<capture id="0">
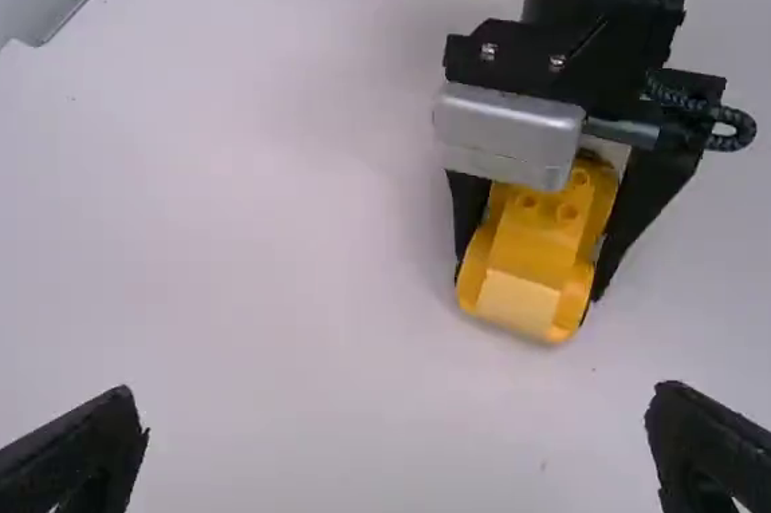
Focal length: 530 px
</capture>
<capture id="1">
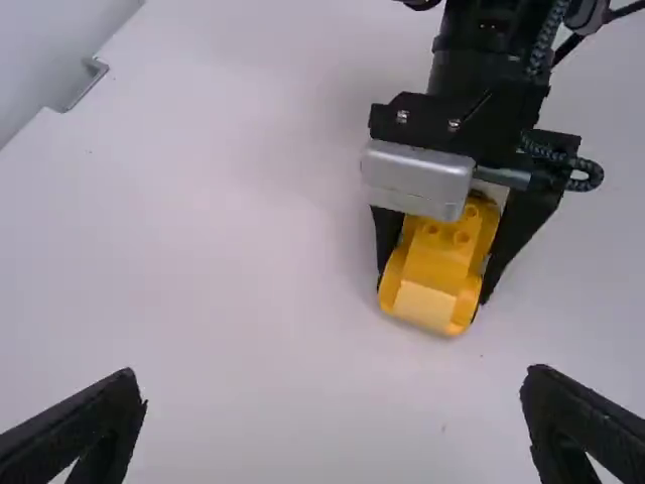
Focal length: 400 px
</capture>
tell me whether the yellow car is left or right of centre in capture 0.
right
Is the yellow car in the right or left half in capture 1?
right
